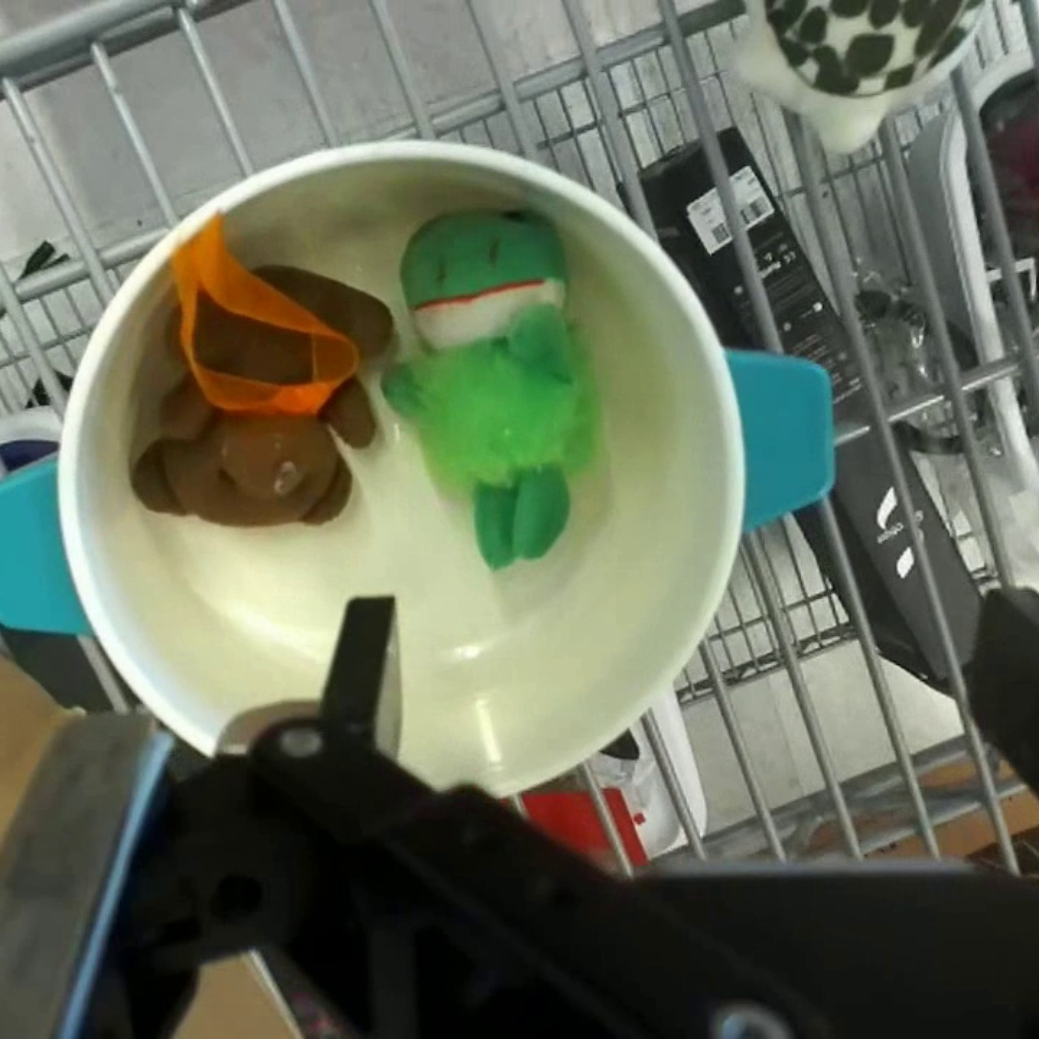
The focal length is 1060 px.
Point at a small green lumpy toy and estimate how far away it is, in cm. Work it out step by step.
Position in the image: (497, 387)
Endpoints: (448, 216), (529, 558)
Apparent size = sqrt((529 - 448)^2 + (558 - 216)^2) = 351 px
Real size: about 7.2 cm
Distance = focal length * real size / apparent size = 1060 * 7.2 / 351 = 21.7 cm
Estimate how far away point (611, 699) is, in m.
0.206
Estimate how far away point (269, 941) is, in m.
0.117
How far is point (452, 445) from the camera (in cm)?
21.8
